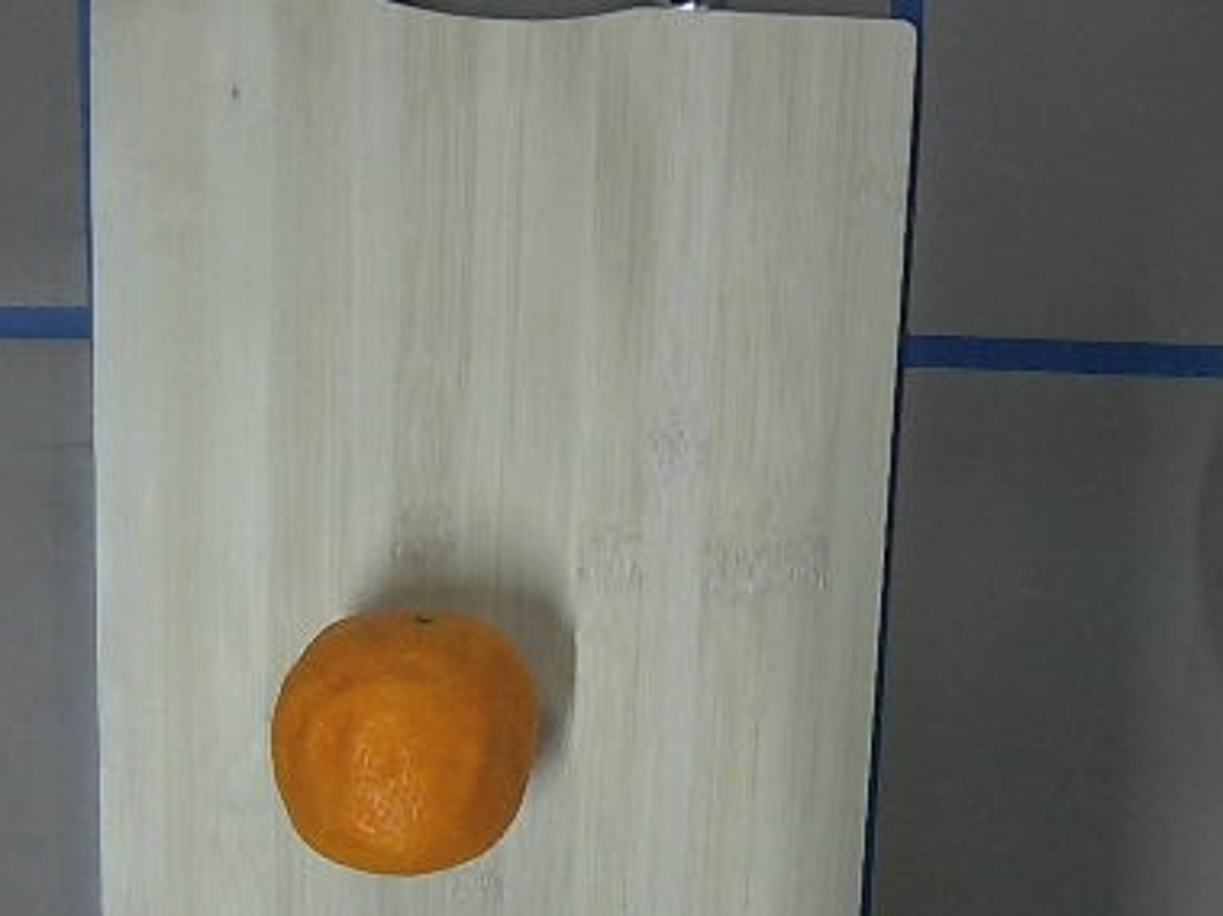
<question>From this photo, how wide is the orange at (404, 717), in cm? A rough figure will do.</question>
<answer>approx. 7 cm</answer>
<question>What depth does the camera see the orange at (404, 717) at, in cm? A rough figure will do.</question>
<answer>approx. 40 cm</answer>
